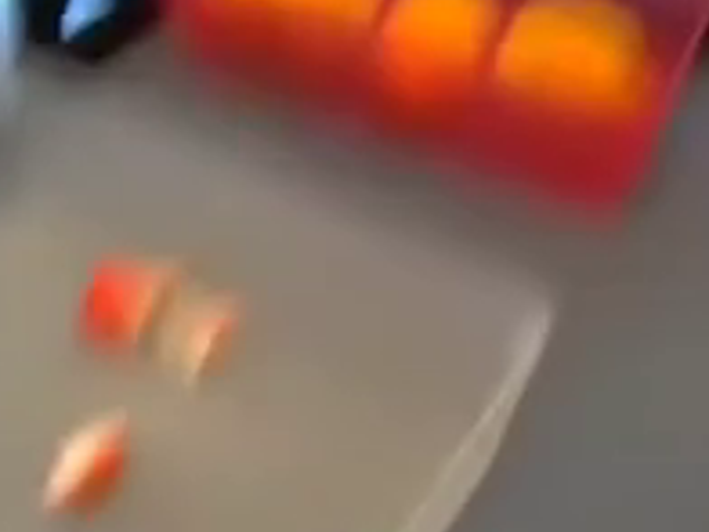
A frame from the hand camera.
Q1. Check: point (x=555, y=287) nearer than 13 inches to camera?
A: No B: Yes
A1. A

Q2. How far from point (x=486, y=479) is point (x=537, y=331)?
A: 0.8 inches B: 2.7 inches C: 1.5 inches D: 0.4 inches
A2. B

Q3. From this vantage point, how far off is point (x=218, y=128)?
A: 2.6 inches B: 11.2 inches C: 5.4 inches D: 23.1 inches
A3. D

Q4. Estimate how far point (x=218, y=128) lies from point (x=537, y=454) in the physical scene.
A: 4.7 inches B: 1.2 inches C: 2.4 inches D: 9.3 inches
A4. D

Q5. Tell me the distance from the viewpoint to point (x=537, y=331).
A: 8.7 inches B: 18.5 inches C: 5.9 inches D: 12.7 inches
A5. B

